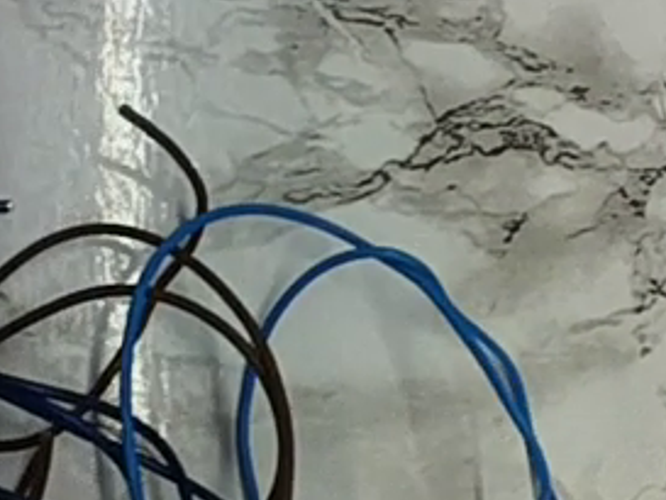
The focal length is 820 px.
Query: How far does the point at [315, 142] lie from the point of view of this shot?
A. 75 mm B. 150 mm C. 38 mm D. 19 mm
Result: B
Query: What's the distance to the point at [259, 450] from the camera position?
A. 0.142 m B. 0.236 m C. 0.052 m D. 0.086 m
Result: A
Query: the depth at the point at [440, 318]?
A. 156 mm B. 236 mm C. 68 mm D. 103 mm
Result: A
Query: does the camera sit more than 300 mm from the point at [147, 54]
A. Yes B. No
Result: B
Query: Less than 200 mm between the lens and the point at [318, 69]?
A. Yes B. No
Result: A
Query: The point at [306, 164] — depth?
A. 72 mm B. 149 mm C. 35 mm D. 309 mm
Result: B
